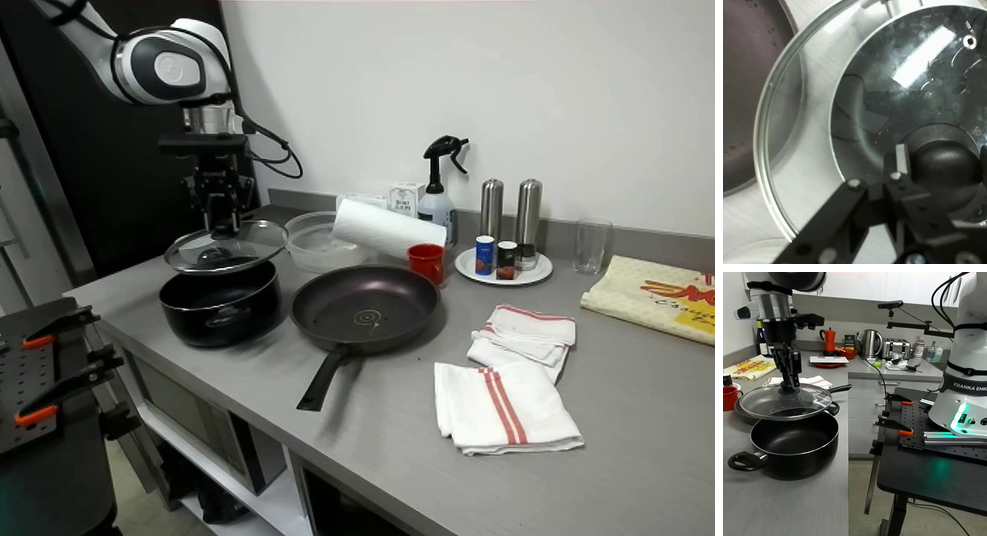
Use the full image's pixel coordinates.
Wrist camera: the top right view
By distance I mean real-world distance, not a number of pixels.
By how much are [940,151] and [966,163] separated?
0.055ft

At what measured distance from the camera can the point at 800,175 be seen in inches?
15.74

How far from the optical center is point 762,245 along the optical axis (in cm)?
41.2

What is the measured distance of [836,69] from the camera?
0.363 m

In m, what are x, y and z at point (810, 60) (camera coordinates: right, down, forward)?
(-0.057, -0.093, 0.365)

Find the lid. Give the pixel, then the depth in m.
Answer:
(887, 99), 0.209 m

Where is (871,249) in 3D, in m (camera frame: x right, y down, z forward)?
(0.027, 0.185, 0.426)

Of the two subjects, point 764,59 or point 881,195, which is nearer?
point 881,195

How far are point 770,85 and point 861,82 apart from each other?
0.065 meters

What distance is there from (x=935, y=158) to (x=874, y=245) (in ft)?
1.036

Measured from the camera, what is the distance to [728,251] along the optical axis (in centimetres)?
43.2

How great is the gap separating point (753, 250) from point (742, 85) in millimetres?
234

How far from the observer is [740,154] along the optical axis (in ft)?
1.257

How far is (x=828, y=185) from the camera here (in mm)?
401

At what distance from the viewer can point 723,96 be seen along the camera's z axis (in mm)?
370

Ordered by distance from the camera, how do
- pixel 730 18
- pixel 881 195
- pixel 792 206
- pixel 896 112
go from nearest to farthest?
pixel 881 195 → pixel 896 112 → pixel 730 18 → pixel 792 206

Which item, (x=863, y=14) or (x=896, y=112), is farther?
(x=863, y=14)

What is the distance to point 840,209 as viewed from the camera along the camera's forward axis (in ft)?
0.344
